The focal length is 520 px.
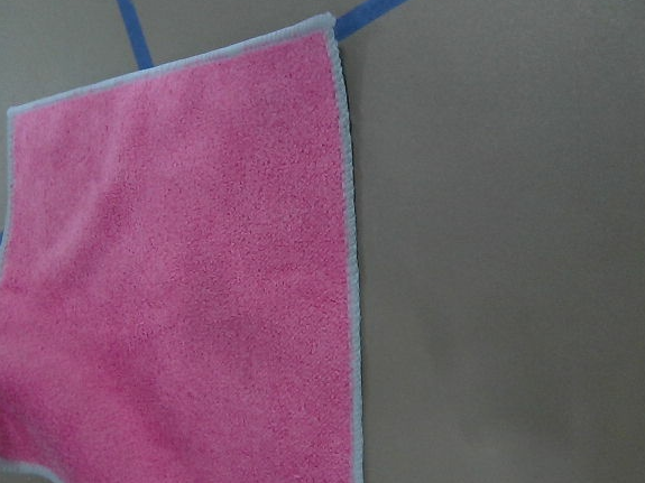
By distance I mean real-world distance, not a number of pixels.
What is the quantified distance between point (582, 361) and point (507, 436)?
1.68 inches

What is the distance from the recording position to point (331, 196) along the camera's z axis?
238mm

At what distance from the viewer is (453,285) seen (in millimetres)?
216

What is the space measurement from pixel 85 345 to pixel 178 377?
7.1 cm

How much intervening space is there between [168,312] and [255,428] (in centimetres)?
7.7

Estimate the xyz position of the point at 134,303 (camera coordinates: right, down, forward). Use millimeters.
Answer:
(-106, 35, 289)

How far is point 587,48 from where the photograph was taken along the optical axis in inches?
7.69

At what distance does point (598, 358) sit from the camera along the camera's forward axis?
7.61 inches

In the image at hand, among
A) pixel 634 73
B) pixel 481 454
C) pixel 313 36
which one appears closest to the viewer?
pixel 634 73

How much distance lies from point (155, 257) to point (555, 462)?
214 mm

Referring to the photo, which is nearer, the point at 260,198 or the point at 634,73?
the point at 634,73

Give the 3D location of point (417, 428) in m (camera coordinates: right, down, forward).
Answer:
(0.041, 0.081, 0.223)

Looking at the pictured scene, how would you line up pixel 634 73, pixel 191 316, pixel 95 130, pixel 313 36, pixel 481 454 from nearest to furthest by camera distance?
pixel 634 73 < pixel 481 454 < pixel 313 36 < pixel 191 316 < pixel 95 130

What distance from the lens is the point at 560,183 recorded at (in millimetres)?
199

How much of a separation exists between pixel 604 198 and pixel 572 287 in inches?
1.38

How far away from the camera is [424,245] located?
222 millimetres

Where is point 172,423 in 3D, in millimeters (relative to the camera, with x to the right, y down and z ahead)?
(-81, 98, 278)

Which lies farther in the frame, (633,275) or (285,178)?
(285,178)

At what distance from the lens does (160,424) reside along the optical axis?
0.281m

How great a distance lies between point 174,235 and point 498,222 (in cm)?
16.5

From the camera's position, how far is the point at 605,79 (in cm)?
19.3

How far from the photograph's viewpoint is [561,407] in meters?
0.199

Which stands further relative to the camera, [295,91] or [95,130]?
[95,130]
